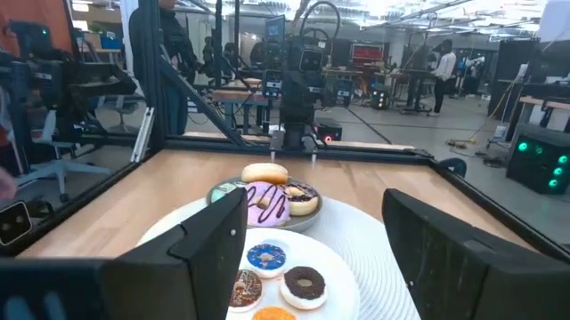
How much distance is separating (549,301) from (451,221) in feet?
0.107

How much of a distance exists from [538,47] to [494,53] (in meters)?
1.092

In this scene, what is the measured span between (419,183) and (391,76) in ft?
15.274

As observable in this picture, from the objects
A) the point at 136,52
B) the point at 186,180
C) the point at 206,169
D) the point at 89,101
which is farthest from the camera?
the point at 89,101

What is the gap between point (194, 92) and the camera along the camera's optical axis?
28.40 inches

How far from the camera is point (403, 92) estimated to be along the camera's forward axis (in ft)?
16.001

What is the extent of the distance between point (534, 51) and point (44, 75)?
460.8cm

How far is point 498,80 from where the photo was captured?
12.757 feet

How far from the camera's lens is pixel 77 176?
2340 mm

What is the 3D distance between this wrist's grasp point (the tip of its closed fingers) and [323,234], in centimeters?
34.3

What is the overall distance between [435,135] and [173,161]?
393.1 cm

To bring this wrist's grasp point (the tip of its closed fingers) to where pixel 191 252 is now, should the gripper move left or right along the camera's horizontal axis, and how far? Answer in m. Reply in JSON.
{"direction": "left", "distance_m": 0.031}

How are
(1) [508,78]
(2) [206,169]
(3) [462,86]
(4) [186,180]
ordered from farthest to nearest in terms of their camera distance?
(3) [462,86], (1) [508,78], (2) [206,169], (4) [186,180]

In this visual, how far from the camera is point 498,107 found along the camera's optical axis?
393.3 centimetres

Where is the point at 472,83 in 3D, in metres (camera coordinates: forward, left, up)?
(4.618, -3.026, 1.199)

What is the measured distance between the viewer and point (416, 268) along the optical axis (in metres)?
0.085

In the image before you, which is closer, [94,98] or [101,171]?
[94,98]

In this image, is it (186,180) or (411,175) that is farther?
(411,175)

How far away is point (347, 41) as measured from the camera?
15.430ft

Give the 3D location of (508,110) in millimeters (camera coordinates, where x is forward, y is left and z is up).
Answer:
(3566, -2793, 583)

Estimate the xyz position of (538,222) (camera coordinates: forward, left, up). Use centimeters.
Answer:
(214.3, -189.7, -48.7)

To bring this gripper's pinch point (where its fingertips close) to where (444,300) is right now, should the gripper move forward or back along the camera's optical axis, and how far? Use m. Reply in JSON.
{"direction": "back", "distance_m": 0.037}

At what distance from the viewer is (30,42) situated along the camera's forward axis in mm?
940

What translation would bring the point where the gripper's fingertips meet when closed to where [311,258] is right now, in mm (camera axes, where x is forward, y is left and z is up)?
(255, -24, -108)

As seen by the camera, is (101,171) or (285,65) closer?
(285,65)

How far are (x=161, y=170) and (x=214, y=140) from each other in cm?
20.4

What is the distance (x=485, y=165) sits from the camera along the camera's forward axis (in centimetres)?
323.8
